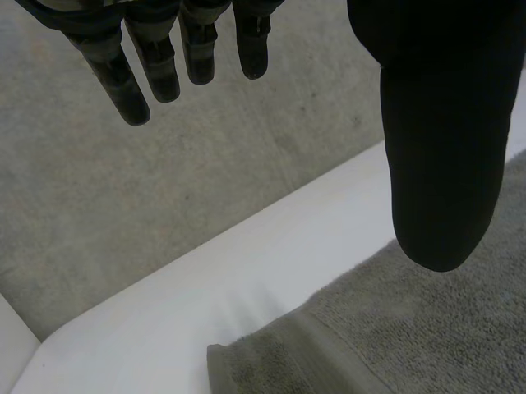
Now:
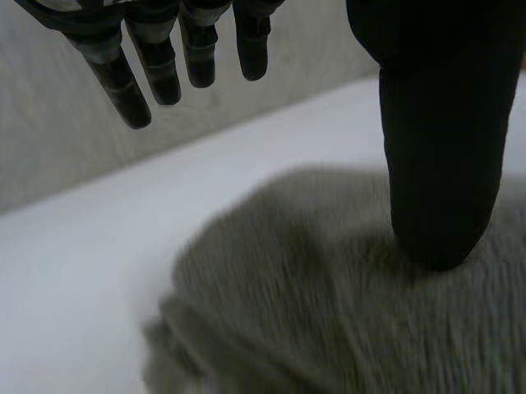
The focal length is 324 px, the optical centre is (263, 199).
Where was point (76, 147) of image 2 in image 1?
[208, 169]
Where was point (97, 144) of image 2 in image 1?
[224, 166]
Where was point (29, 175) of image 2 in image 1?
[173, 196]
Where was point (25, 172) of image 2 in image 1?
[170, 195]
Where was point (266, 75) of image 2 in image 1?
[363, 86]
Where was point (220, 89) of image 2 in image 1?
[323, 105]
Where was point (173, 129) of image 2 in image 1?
[284, 146]
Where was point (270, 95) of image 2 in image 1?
[368, 105]
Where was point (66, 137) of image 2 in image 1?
[201, 161]
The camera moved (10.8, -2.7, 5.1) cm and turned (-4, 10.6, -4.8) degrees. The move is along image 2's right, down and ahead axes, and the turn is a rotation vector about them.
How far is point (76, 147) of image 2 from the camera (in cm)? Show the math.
Same point in image 1: (208, 169)
Lens distortion: small
With the camera's turn undone = (208, 169) rotated by (4, -10.6, 4.8) degrees = (147, 136)
Parallax in x = 147 - 76 = 71 px
Pixels from centre = 147 - 263 = -116 px
Depth = (focal length × move right - pixels from centre × move ahead) / parallax = (324 × 10.8 - (-116) × 5.1) / 71 = (3499.2 - (-591.6)) / 71 = 4090.8 / 71 = 57.6 cm
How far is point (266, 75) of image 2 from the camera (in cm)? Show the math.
Same point in image 1: (363, 86)
Lens distortion: small
With the camera's turn undone = (363, 86) rotated by (4, -10.6, 4.8) degrees = (312, 72)
Parallax in x = 312 - 266 = 46 px
Pixels from centre = 312 - 263 = 49 px
Depth = (focal length × move right - pixels from centre × move ahead) / parallax = (324 × 10.8 - 49 × 5.1) / 46 = (3499.2 - 249.9) / 46 = 3249.3 / 46 = 70.6 cm
